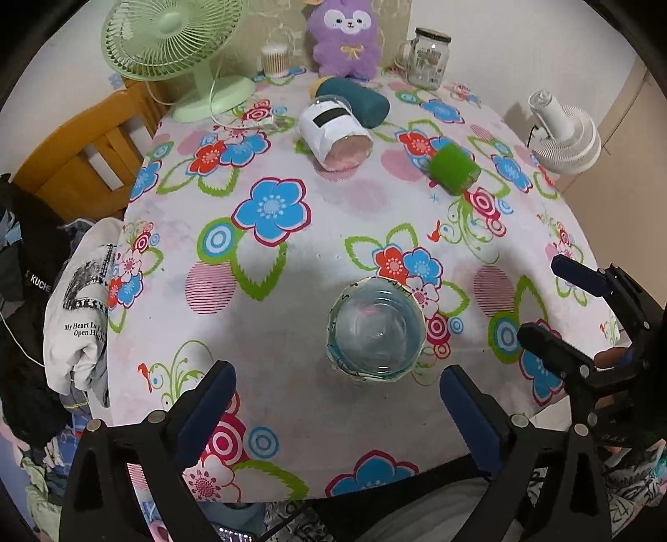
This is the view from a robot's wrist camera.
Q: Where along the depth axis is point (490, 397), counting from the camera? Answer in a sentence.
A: The distance between the lens and point (490, 397) is 8 cm.
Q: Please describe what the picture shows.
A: The picture shows a table with a floral covering, viewed from above, holding a clear bowl-like container, a plush toy, a jar and other items, with fans nearby and black gripper arms in the foreground.
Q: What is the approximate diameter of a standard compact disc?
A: About 12 centimetres
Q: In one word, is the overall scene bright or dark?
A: Bright
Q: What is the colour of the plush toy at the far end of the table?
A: The plush toy is purple.
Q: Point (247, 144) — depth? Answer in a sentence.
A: Point (247, 144) sits 30 cm from the camera.
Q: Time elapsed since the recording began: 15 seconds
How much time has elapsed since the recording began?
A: 15 seconds have elapsed since the recording began.
